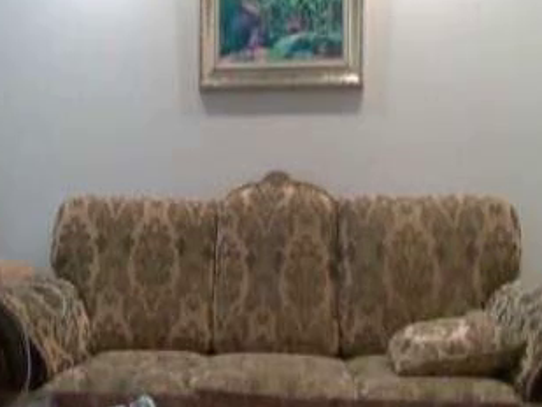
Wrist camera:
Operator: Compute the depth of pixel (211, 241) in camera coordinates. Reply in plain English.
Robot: Seen from the camera, pixel (211, 241) lies at a depth of 2.51 meters.
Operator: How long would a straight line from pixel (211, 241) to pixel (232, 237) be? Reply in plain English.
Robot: The straight-line distance between pixel (211, 241) and pixel (232, 237) is 0.09 meters.
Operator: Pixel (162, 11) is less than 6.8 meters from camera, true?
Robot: Yes.
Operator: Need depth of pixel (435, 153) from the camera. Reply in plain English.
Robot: Seen from the camera, pixel (435, 153) lies at a depth of 2.78 meters.
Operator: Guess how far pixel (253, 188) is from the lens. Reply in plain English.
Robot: Pixel (253, 188) appears at a camera distance of 2.58 meters.
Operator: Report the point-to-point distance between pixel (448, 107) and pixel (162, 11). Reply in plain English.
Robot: Measured point to point, pixel (448, 107) and pixel (162, 11) are 1.44 meters apart.
